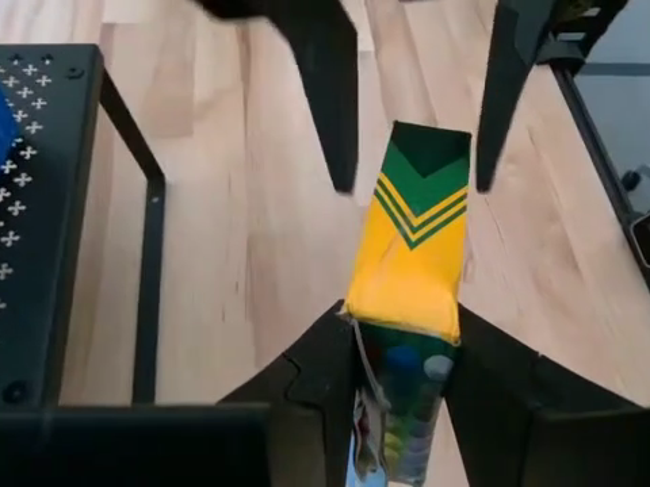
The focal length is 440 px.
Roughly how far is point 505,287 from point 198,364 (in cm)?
24.5

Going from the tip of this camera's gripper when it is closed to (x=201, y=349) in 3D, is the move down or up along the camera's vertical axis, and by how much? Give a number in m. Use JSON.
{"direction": "down", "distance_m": 0.057}

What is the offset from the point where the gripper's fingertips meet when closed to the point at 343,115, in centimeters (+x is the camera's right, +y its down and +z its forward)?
(-1.2, -6.2, 3.4)

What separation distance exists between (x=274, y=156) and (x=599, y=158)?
1.037 ft

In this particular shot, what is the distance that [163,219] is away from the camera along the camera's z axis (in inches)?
14.46

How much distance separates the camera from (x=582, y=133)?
42.6 centimetres

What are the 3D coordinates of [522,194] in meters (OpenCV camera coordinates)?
(0.182, -0.045, 0.391)

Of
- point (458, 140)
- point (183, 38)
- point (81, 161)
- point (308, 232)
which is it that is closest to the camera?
point (458, 140)

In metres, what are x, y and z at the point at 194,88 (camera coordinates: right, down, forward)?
(-0.124, -0.149, 0.431)

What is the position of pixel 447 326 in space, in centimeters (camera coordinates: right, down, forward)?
(2.4, 1.6, 8.4)

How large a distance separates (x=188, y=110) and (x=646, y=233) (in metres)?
0.421

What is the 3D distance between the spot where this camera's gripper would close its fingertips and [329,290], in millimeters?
237

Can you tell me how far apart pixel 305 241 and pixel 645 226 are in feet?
0.945

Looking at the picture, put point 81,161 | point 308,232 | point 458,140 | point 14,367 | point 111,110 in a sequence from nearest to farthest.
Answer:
1. point 458,140
2. point 14,367
3. point 81,161
4. point 111,110
5. point 308,232

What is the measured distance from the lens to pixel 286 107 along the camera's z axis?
425 mm

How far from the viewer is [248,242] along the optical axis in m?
0.361

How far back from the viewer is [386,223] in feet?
0.326

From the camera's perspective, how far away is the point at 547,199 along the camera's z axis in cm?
38.9

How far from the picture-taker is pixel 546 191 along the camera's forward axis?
0.392m

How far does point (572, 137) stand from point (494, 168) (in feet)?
1.197

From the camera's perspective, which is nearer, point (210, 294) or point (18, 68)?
point (18, 68)

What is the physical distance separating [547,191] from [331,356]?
385mm

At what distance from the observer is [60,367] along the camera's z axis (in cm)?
19.2

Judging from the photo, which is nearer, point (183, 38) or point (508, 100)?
point (508, 100)

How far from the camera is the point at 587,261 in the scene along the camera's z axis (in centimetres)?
36.1

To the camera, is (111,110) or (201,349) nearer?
(111,110)

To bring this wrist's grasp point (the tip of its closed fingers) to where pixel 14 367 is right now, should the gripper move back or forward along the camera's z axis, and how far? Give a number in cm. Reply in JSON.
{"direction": "forward", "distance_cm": 7.5}
